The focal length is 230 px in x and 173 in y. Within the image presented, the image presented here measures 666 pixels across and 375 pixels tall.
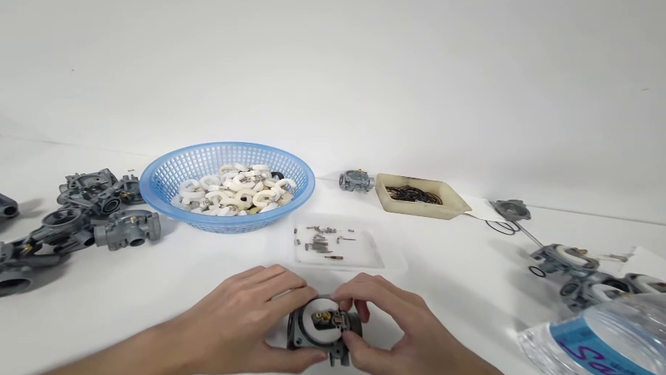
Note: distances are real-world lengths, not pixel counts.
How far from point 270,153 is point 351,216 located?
247 mm

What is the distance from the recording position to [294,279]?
258mm

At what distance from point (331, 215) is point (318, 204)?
0.134 feet

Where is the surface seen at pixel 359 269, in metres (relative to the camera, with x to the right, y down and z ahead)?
(0.035, 0.162, 0.388)

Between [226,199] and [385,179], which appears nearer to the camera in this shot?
[226,199]

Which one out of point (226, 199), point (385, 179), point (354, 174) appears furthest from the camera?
point (385, 179)

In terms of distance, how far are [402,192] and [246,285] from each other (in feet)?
1.49

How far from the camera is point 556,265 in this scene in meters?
0.49

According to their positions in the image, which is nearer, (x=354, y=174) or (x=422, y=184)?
(x=354, y=174)

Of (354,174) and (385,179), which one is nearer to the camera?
(354,174)

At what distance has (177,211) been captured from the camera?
0.930 feet

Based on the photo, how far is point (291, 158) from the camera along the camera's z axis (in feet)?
1.53

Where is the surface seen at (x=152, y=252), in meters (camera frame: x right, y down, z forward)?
(-0.264, 0.127, 0.313)

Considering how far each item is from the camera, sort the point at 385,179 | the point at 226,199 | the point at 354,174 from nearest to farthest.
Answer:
the point at 226,199, the point at 354,174, the point at 385,179

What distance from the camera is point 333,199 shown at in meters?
0.53

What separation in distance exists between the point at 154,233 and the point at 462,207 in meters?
0.58

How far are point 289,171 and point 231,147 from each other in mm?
150

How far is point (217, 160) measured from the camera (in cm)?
46.1

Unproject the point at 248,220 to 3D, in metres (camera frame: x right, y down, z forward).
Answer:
(-0.119, 0.061, 0.312)

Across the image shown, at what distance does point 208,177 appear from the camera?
1.425 ft

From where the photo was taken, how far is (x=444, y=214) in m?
0.55

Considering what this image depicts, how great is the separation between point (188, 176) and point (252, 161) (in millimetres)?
139

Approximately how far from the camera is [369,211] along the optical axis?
52.6cm
